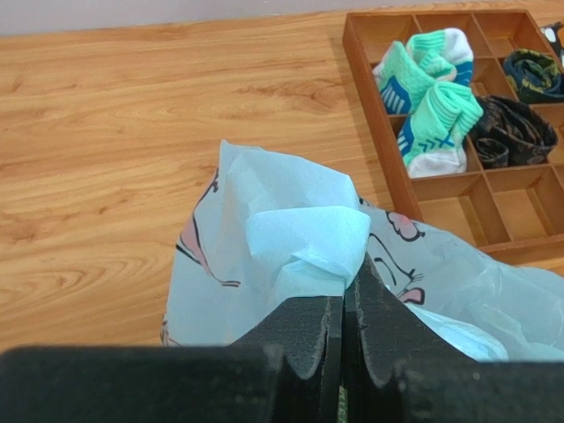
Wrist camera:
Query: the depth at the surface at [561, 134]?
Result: 60 centimeters.
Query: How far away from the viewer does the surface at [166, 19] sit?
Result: 66 centimeters.
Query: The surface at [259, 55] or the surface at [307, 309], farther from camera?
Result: The surface at [259, 55].
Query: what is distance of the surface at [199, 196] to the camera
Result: 54 centimeters.
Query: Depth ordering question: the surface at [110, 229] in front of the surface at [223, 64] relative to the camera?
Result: Yes.
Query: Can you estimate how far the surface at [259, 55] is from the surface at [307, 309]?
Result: 59 centimeters.
